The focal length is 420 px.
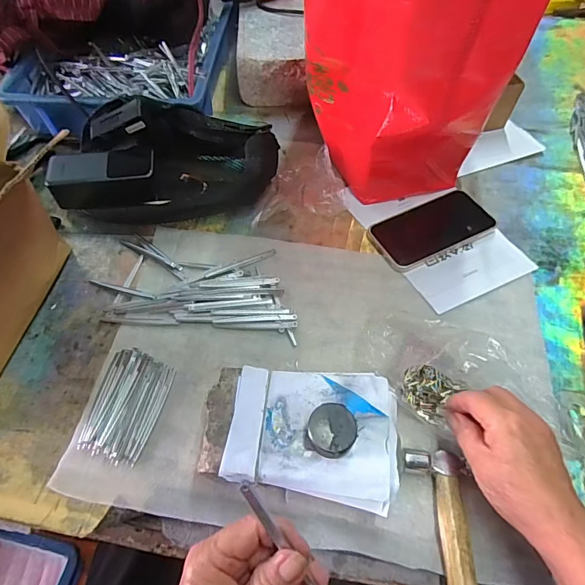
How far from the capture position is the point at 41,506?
36.0cm

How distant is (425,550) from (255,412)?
0.168 meters

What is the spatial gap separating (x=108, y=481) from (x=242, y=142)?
404 mm

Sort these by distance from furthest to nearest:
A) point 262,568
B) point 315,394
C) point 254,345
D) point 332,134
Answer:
point 332,134
point 254,345
point 315,394
point 262,568

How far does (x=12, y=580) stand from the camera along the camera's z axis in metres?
0.548

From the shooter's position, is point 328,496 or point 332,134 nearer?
point 328,496

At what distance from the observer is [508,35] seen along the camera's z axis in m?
0.380

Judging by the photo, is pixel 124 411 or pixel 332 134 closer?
pixel 124 411

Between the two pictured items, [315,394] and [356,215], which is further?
[356,215]

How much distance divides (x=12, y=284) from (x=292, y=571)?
336 mm

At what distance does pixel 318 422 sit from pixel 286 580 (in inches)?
4.47

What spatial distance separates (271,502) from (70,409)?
0.210 meters

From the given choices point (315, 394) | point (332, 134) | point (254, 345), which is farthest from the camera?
point (332, 134)

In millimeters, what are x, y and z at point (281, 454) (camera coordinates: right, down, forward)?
(-9, 130, 353)

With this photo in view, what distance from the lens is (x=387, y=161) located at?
497 mm

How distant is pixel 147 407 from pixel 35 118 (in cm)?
45.9

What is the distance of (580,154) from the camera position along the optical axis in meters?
0.586

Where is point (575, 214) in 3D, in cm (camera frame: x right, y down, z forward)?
(34.8, -9.7, 53.5)

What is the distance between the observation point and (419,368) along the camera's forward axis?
1.396 ft

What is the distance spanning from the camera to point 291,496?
0.378 m

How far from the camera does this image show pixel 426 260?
1.643 feet

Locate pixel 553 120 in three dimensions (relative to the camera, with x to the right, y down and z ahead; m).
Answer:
(0.387, -0.257, 0.633)

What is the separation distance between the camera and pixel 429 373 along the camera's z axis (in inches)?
16.71
